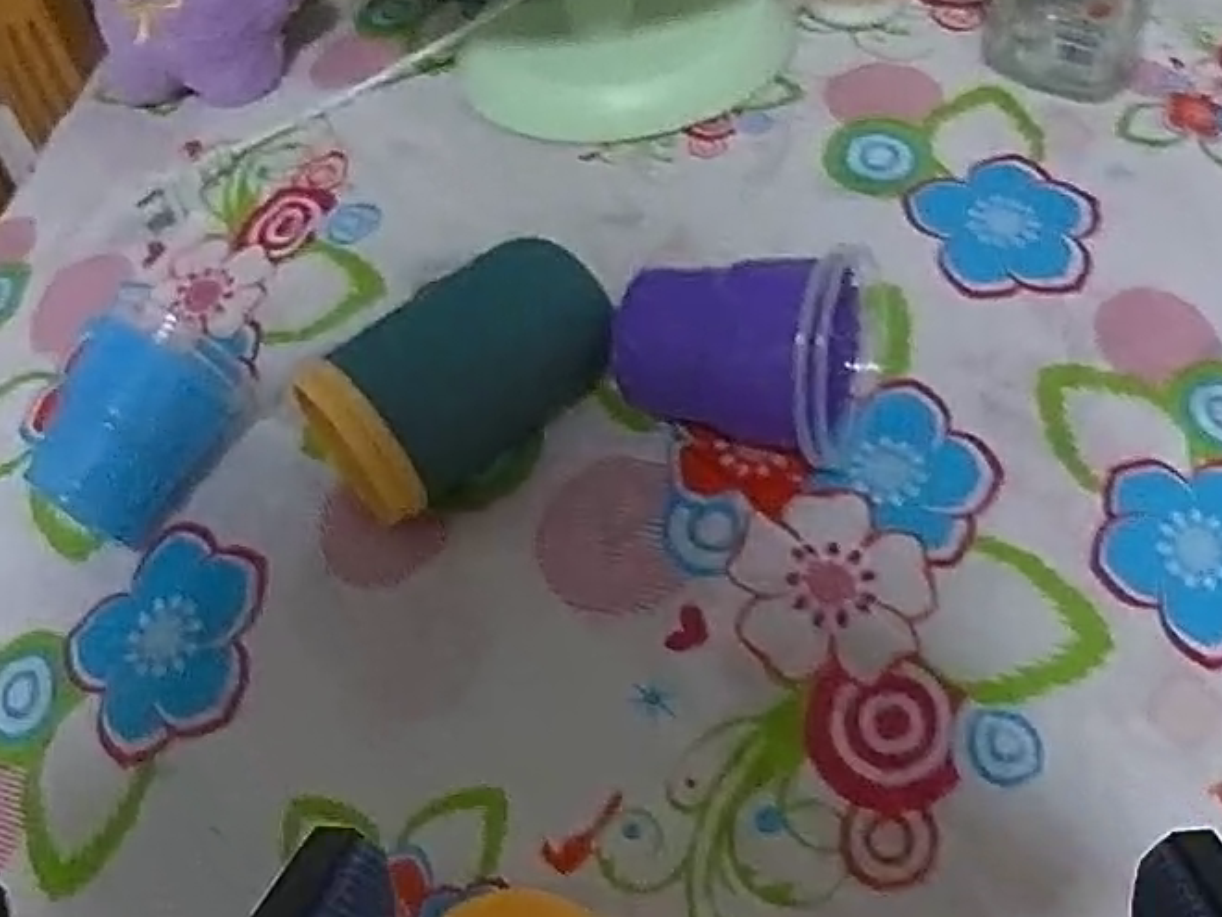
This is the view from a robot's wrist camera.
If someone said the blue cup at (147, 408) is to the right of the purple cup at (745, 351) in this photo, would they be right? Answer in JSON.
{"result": "no"}
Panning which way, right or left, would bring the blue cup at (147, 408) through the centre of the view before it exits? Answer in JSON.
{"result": "left"}
